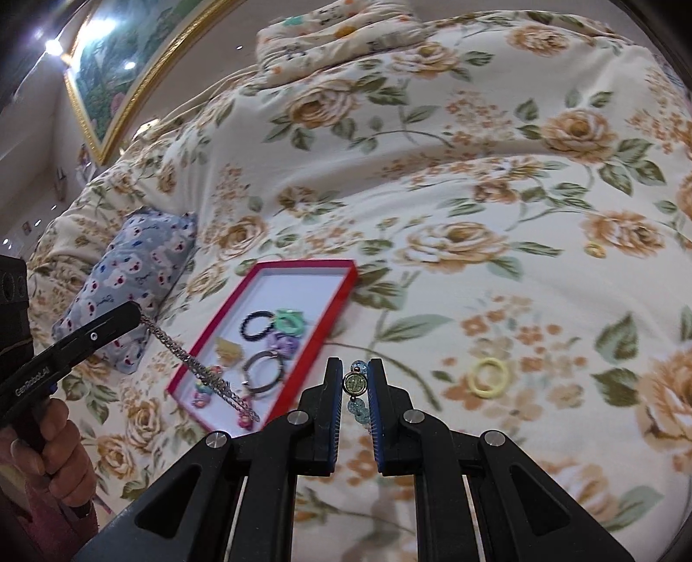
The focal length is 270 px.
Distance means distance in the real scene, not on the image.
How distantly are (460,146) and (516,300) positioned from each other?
374mm

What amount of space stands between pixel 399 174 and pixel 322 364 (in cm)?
43.6

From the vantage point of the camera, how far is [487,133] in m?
0.427

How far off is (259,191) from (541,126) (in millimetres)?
679

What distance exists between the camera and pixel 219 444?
60 mm

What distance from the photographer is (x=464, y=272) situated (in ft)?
0.992

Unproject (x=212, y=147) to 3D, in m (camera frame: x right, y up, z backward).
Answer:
(-0.376, 0.383, -0.619)

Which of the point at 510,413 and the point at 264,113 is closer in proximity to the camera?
the point at 510,413

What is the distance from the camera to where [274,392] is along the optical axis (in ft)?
0.932

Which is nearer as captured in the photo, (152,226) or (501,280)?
(501,280)

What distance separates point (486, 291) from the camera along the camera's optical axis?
10.54 inches

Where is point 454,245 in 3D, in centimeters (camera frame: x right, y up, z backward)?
(14.9, 5.0, -34.3)

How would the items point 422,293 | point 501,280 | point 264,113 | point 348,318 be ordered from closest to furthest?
point 501,280 < point 422,293 < point 348,318 < point 264,113

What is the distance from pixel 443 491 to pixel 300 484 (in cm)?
19.7

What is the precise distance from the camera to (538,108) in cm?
35.6

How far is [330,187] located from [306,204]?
0.073m

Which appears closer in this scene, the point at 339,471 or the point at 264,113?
the point at 339,471

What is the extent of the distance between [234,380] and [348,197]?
1.466ft

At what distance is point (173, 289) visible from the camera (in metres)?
0.719

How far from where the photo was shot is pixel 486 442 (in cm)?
6.1

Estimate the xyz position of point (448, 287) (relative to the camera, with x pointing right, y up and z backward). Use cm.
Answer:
(12.1, -0.7, -29.8)

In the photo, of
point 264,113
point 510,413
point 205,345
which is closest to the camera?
point 510,413

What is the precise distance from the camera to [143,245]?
2.086ft
